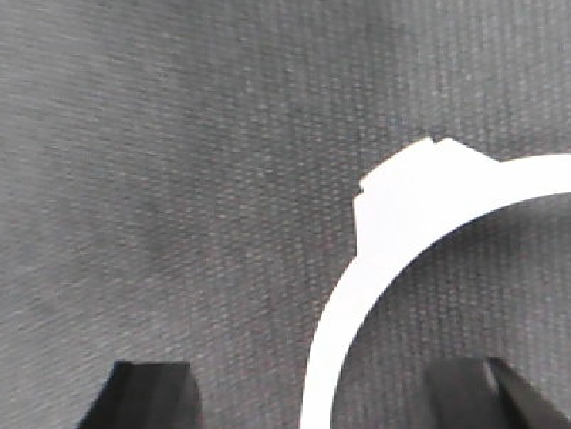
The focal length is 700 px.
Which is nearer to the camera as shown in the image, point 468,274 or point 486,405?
point 486,405

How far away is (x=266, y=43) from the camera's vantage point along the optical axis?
0.471 ft

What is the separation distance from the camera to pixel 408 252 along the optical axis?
0.461 ft

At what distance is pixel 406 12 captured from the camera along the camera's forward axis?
0.141 metres

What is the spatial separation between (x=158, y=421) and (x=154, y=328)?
59 mm

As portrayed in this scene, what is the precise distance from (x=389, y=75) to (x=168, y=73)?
4.5 cm

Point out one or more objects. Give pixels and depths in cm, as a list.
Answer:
- clip (421, 193): 14.0 cm

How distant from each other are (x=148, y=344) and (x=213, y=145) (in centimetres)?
4.6

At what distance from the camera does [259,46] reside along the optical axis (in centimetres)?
14.4

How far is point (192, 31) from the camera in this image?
145mm

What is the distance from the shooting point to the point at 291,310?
0.151 m

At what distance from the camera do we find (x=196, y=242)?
0.494ft

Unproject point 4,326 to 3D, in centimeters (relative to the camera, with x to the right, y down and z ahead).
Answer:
(-6.1, 2.4, 15.7)

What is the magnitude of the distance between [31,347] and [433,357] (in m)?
0.087

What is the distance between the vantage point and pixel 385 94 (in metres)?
0.143

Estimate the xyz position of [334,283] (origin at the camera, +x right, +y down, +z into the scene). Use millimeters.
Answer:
(10, 15, 149)

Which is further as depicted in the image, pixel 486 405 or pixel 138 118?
pixel 138 118
